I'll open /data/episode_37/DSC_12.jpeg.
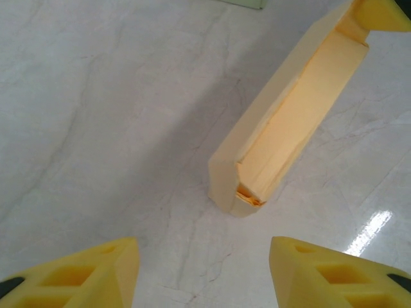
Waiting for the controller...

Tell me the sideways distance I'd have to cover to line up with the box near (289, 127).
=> 2.3 inches right
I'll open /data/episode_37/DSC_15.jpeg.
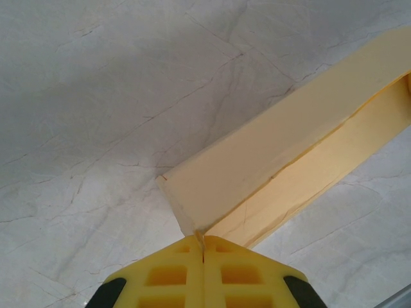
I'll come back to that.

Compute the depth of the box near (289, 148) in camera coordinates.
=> 4.0 inches
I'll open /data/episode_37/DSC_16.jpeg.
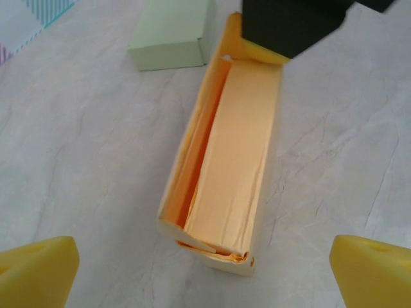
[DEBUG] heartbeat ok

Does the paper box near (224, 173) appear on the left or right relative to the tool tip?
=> right
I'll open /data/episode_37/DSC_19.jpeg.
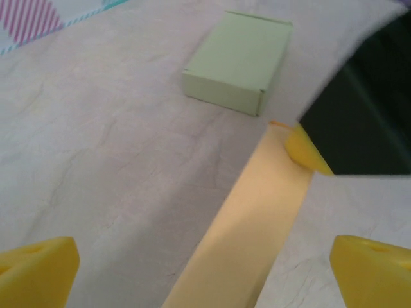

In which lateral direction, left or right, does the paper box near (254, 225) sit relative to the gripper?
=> right
